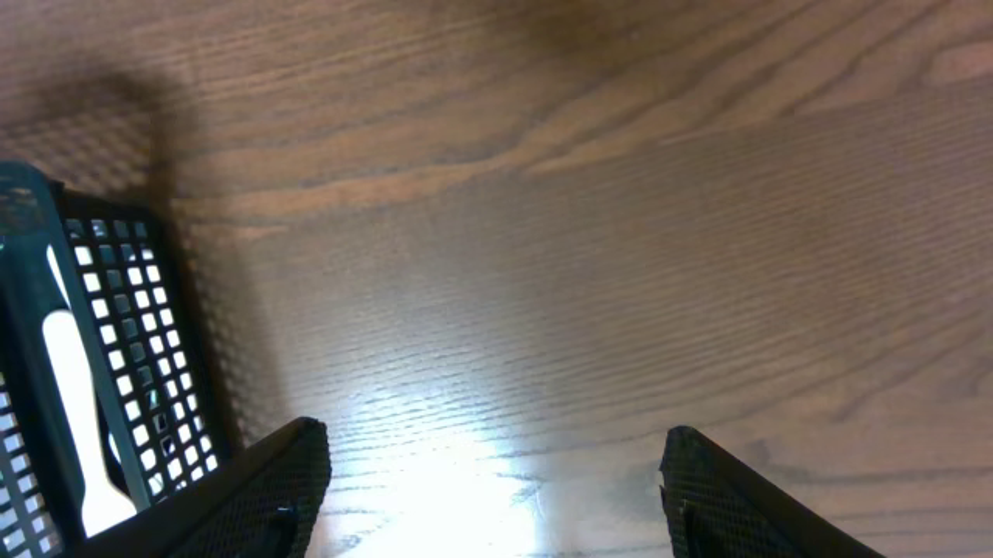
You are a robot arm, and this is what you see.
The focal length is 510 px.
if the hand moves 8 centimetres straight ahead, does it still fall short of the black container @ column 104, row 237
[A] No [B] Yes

[B]

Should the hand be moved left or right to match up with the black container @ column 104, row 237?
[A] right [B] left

[B]

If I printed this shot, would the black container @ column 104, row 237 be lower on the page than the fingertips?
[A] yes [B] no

[B]

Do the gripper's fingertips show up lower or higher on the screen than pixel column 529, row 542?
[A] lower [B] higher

[B]

